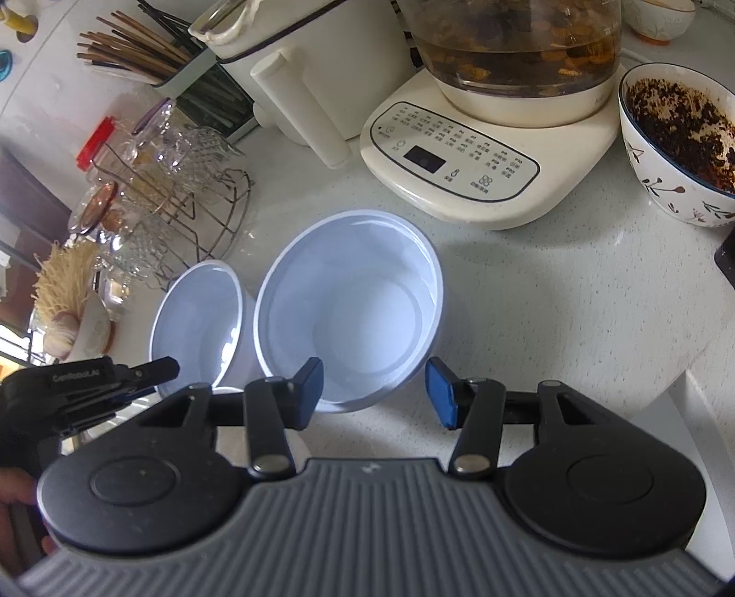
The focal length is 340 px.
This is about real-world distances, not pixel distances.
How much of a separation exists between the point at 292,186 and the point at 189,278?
13.1cm

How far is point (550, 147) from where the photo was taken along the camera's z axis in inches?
6.96

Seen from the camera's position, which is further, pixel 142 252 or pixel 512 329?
pixel 142 252

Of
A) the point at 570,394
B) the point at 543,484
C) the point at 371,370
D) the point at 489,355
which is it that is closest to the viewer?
the point at 543,484

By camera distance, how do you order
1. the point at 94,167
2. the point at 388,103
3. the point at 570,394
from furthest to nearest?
the point at 94,167 → the point at 388,103 → the point at 570,394

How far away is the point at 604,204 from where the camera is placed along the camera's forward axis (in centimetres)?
18.4

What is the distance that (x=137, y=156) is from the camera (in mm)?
264

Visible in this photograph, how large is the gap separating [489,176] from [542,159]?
0.035 metres

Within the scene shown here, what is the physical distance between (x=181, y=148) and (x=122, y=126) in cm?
20.1

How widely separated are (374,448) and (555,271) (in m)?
0.151

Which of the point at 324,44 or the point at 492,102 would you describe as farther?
the point at 324,44

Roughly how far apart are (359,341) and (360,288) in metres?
0.035

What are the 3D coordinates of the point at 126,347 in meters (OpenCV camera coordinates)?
(-0.310, 0.083, 0.339)

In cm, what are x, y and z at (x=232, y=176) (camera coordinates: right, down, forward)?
(-16.5, -12.4, 36.3)

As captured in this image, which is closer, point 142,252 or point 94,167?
point 142,252

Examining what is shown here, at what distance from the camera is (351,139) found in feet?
0.999

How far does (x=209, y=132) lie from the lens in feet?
0.917

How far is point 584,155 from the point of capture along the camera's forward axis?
0.548ft

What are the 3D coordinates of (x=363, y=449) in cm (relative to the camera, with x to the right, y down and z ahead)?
(-0.6, 10.1, 18.7)

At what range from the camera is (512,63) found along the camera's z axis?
0.506ft

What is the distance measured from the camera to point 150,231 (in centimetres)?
25.9

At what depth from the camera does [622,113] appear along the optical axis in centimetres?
13.8

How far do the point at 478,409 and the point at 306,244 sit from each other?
0.519 ft
